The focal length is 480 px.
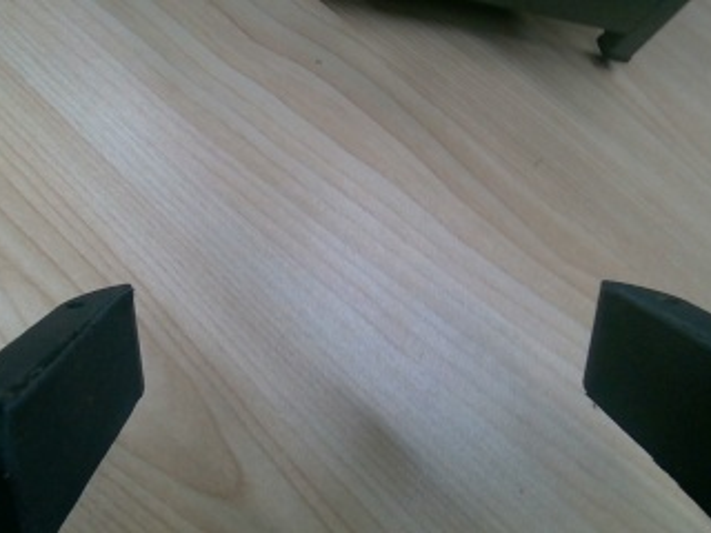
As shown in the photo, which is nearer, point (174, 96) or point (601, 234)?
point (174, 96)

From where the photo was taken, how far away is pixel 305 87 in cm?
16.5

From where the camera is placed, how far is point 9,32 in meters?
0.138

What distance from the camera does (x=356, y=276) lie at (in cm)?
14.2

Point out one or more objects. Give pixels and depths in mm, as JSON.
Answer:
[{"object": "rack", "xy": [625, 27], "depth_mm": 200}]

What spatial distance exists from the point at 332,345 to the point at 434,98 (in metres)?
0.104

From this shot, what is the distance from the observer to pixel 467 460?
0.132 meters

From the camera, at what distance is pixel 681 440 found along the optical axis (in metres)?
0.073

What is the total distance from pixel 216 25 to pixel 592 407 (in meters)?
0.174

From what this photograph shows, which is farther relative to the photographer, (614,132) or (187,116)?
(614,132)

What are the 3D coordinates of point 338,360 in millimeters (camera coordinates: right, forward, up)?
(-5, 131, -26)

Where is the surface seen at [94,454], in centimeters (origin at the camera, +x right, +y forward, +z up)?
(-3.9, 7.0, -2.8)

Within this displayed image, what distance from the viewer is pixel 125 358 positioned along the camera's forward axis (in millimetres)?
78

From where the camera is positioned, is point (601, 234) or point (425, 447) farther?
point (601, 234)

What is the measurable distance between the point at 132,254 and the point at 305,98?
0.259ft

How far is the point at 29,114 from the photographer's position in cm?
13.0

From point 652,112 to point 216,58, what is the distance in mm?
187

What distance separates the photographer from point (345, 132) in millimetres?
163
